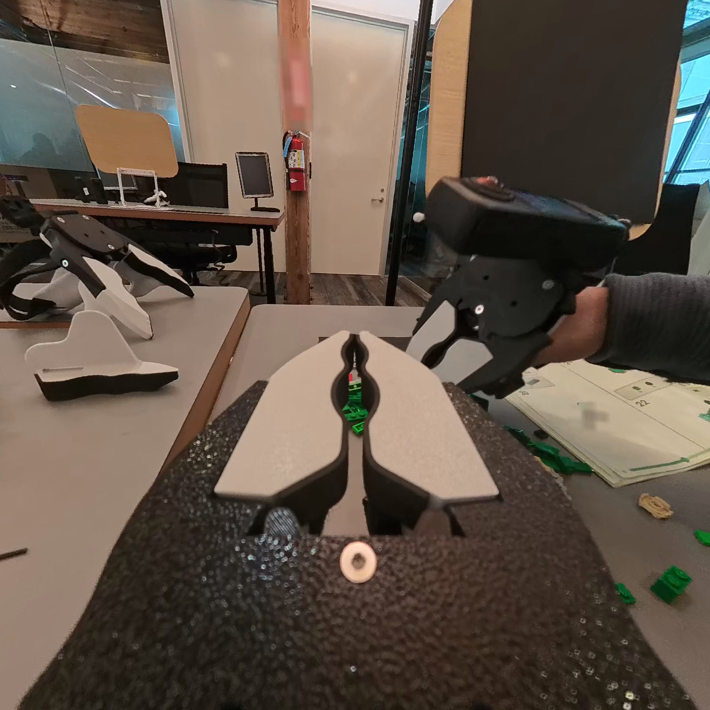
Depth reading at the surface at 369,387? [cm] Leave out the unit. Answer: 9.8
Depth reading at the surface at 407,44? [cm] Leave out the unit. Answer: 292.1
Depth reading at the surface at 484,445? [cm] Leave out the unit. Answer: 7.5
Depth reading at the surface at 504,74? [cm] Leave out the unit. Answer: 33.5
Depth reading at the surface at 580,264? [cm] Leave out the unit. Answer: 17.1
